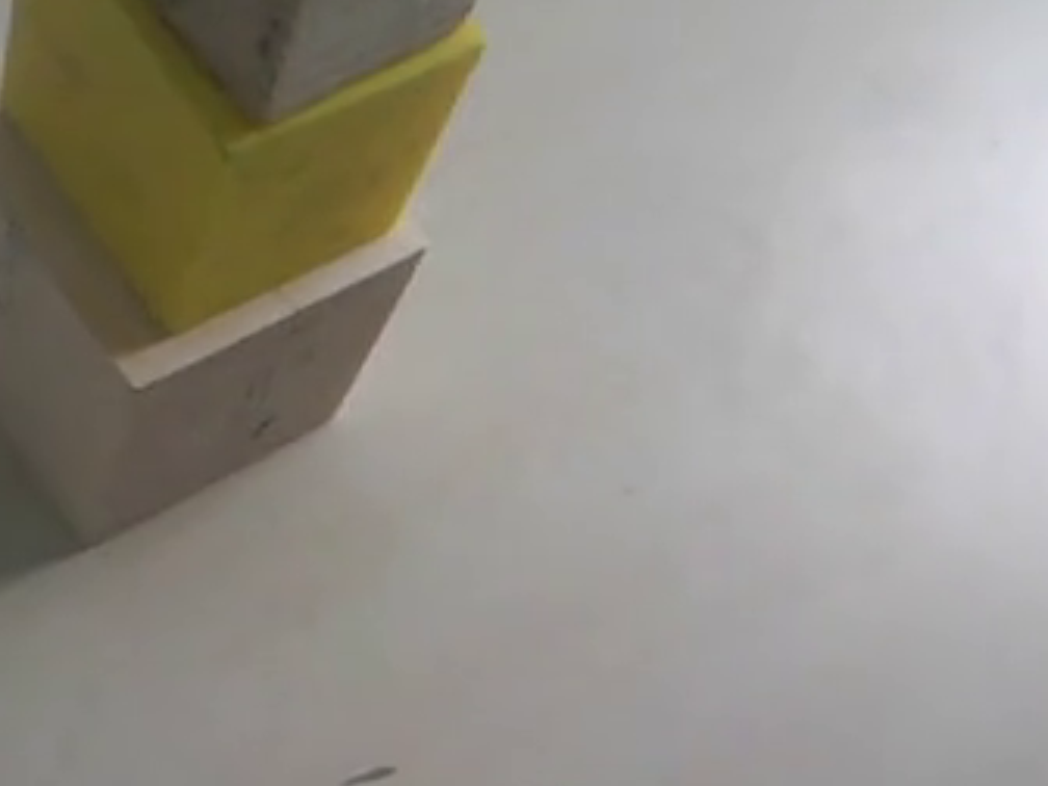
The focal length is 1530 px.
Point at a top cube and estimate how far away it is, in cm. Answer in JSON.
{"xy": [294, 1], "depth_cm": 23.5}
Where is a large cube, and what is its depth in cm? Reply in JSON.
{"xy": [210, 204], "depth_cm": 27.0}
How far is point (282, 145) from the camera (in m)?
0.267
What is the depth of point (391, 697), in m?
0.379
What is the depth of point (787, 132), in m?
0.501
